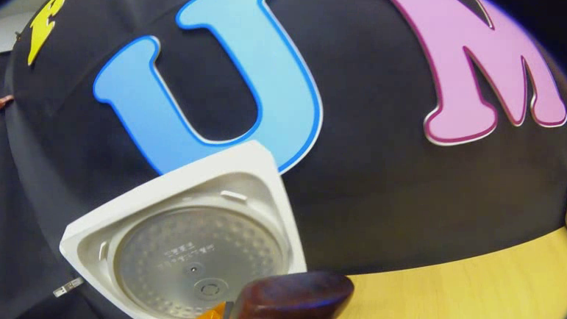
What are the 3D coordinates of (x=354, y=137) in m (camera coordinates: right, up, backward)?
(0.086, 0.032, -0.278)

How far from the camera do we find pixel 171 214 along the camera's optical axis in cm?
18.0

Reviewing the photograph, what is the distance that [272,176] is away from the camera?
20.4 cm

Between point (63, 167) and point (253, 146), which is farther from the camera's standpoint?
point (63, 167)

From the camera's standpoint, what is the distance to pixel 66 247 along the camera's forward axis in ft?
0.434

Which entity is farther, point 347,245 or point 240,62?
point 347,245

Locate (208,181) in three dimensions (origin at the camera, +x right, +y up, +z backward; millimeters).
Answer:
(-61, -20, -186)

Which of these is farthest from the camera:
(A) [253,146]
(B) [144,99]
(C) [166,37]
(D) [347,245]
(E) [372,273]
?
(E) [372,273]

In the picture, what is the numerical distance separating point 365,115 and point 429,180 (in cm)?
13.7

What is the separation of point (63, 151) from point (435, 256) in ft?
2.321

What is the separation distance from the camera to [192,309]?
211 mm

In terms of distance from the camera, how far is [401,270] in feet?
1.402

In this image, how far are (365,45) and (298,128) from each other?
0.466 feet

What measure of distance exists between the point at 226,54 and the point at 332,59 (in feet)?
0.397

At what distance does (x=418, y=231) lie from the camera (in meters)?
0.331

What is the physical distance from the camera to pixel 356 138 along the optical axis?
0.278 metres

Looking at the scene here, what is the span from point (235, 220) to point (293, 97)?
0.168m

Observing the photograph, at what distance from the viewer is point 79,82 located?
0.792 ft

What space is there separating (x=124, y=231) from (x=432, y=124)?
1.148 feet

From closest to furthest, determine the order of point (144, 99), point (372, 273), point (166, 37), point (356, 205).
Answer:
point (166, 37) < point (144, 99) < point (356, 205) < point (372, 273)

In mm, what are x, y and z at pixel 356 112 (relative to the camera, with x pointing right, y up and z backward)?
(85, 63, -263)

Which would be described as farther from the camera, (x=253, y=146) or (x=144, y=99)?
(x=144, y=99)

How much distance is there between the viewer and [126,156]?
30.8 centimetres
